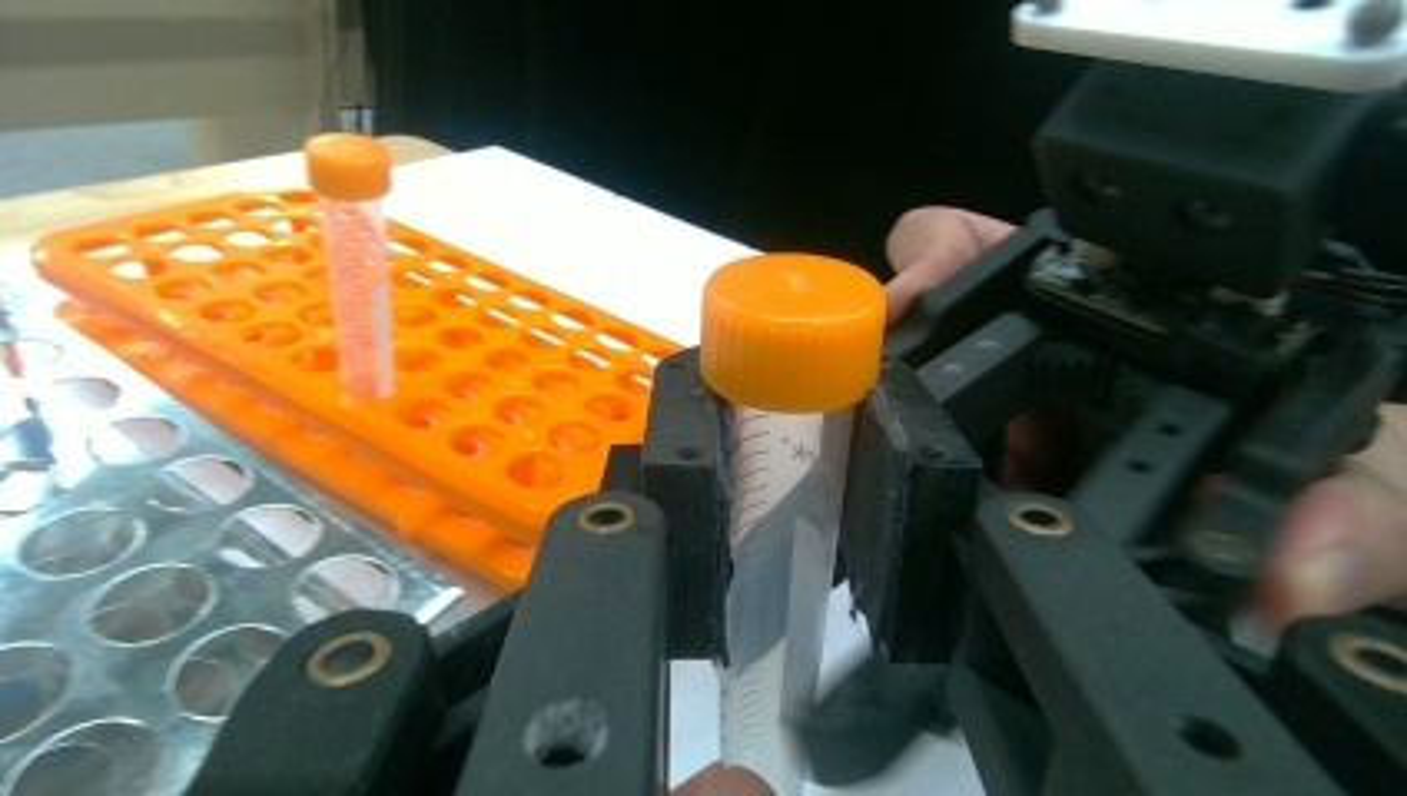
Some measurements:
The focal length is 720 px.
Would pulling the orange-capped tube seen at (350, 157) toward the orange cap seen at (794, 306) mean dragging it to the right in the image?
Yes
Moving at the same steady speed straight from the camera, which could the gripper reach last, the orange cap seen at (794, 306) or the orange-capped tube?
The orange-capped tube
If a horizontal line swept up the image from its bottom edge, which would it touch first, the orange cap seen at (794, 306) or the orange-capped tube?
The orange cap
If something moved straight from the lens to each object at the same pace, which trip, to the orange cap seen at (794, 306) or the orange-capped tube, would be slower?
The orange-capped tube
If x runs from the photo's left edge rightward, is the orange-capped tube's x minus the orange cap seen at (794, 306)'s x positive?
No
If objects were handed over in order from the top of the image to the bottom, which of the orange-capped tube or the orange cap seen at (794, 306) would be handed over first?
The orange-capped tube
